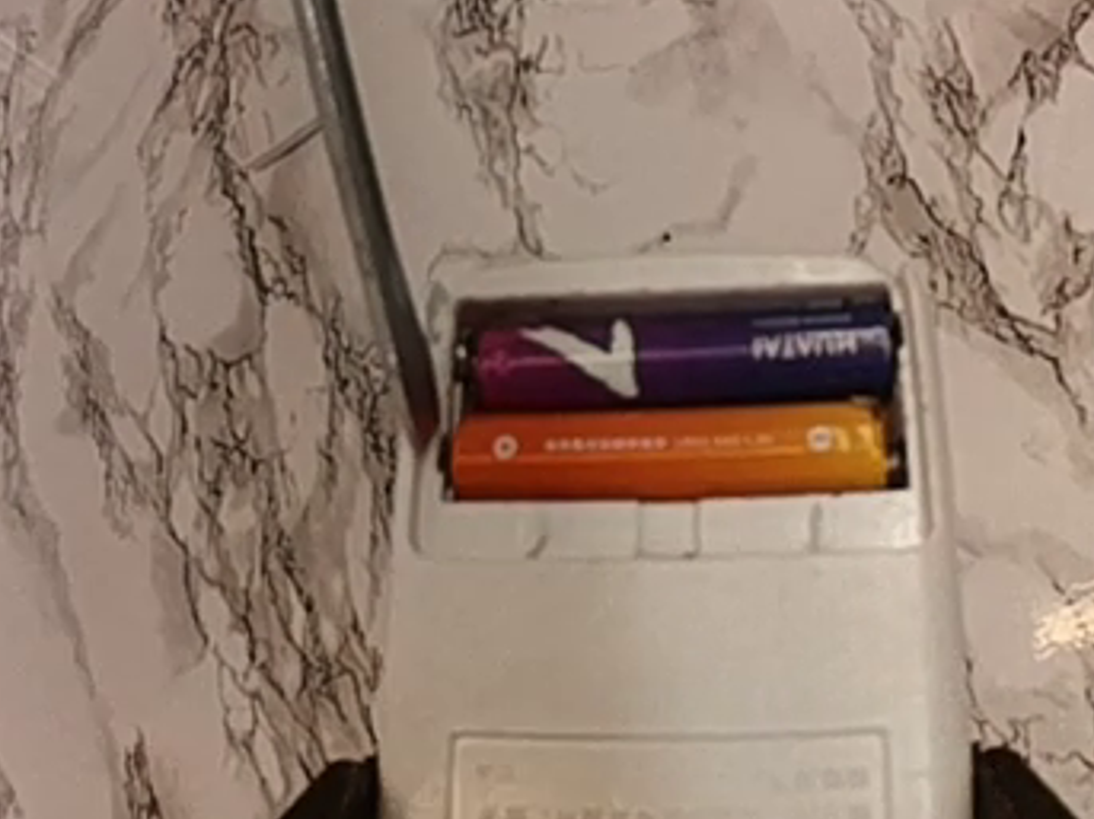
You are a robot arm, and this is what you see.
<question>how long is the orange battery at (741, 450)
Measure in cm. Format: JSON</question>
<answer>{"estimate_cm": 4.2}</answer>
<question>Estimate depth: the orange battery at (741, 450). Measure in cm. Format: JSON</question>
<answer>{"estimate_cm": 10.1}</answer>
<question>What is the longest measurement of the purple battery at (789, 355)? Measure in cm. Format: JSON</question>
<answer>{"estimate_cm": 4.3}</answer>
